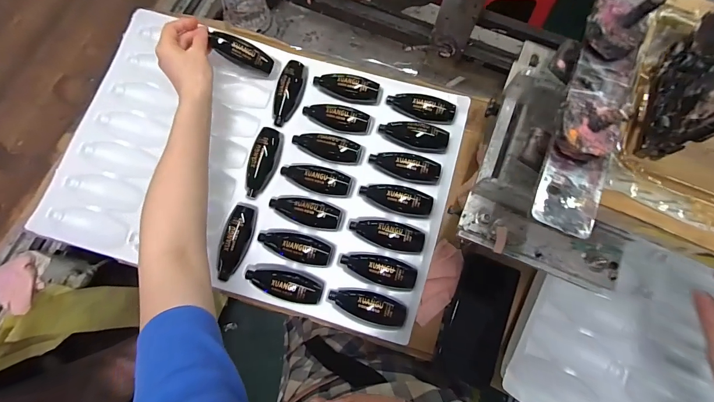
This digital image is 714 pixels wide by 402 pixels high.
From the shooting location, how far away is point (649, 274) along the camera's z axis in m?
0.418

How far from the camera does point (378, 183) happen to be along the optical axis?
49.3cm

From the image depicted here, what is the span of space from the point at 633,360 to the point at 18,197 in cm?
94.1

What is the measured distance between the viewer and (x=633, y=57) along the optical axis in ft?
0.661

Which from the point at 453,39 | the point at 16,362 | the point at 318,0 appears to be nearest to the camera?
the point at 453,39

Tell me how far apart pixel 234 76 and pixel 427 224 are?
37.5 centimetres

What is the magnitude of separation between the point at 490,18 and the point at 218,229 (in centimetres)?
47.4

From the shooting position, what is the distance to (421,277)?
17.99 inches

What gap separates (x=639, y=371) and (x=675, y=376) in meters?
0.044

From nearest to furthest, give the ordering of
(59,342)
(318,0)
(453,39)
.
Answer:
(453,39) → (318,0) → (59,342)

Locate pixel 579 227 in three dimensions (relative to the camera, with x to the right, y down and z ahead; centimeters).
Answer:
(11.6, 1.4, 17.8)

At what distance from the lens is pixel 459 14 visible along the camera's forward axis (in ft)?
1.450

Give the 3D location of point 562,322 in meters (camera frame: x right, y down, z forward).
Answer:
(0.247, 0.146, 0.409)

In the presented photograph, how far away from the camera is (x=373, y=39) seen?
1.922ft

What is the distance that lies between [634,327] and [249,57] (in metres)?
0.621

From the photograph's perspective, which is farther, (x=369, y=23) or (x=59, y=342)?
(x=59, y=342)

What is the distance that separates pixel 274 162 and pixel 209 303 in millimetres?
228

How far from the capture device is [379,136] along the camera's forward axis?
1.684 ft

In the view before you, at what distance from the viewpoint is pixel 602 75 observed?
7.87 inches

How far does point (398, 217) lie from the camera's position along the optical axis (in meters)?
0.482

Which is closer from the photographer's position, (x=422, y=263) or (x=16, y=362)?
(x=422, y=263)

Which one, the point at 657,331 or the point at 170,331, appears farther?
the point at 657,331

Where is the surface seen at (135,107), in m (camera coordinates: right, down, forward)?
(-0.343, -0.145, 0.528)
